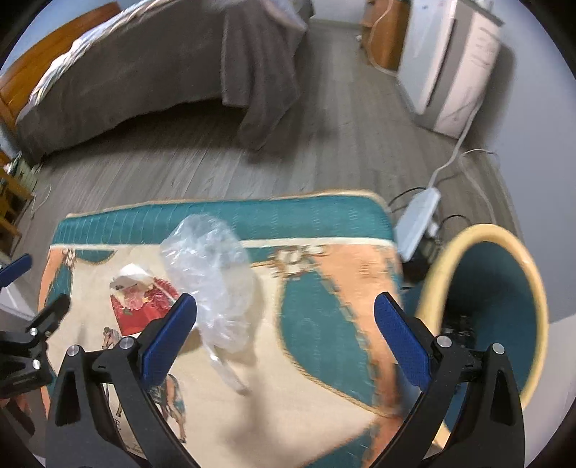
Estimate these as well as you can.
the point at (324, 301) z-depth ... 0.181 meters.
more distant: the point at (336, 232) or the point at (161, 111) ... The point at (161, 111).
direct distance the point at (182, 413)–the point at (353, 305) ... 0.192 meters.
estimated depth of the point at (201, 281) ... 0.156 meters.
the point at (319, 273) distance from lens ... 0.190 meters.
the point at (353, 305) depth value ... 0.178 meters.
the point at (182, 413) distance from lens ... 0.141 meters.
